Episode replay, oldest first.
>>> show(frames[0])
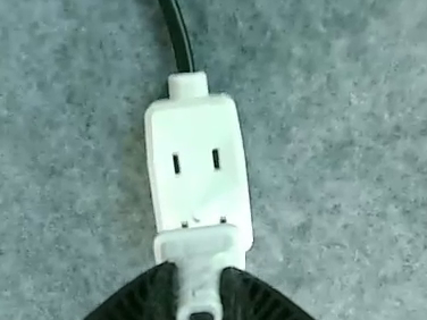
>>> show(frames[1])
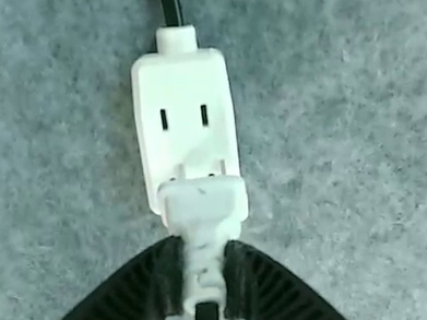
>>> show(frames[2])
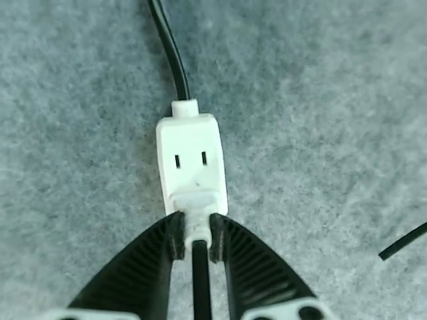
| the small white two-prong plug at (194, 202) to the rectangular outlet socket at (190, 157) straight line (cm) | 2 |
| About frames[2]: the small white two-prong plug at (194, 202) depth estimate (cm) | 12 |
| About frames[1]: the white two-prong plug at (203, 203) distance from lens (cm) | 13 |
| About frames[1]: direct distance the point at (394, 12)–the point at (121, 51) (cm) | 9 |
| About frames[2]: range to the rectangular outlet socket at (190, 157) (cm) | 12 |
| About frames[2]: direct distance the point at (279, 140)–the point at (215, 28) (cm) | 5 |
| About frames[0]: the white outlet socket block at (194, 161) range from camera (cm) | 15 |
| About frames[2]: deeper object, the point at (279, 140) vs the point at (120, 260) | point at (279, 140) |
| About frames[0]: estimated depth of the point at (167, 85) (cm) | 17 |
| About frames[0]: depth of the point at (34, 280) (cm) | 18 |
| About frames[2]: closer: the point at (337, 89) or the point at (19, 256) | point at (337, 89) |
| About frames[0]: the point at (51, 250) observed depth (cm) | 18 |
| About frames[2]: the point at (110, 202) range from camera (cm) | 13 |
